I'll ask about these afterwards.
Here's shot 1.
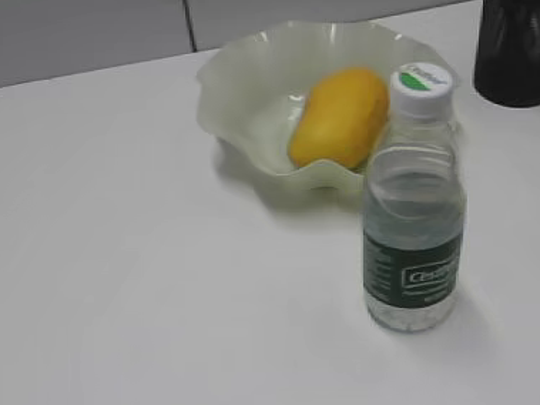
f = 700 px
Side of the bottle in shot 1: right.
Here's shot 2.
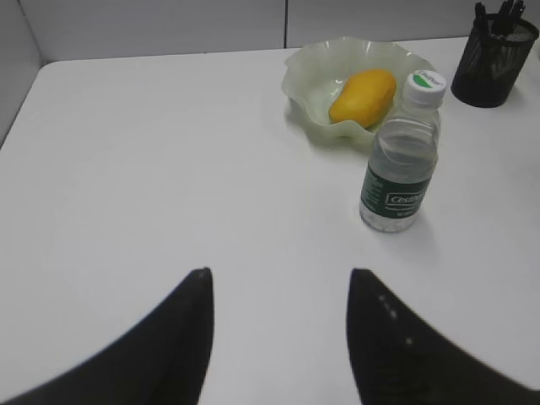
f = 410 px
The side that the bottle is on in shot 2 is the right.
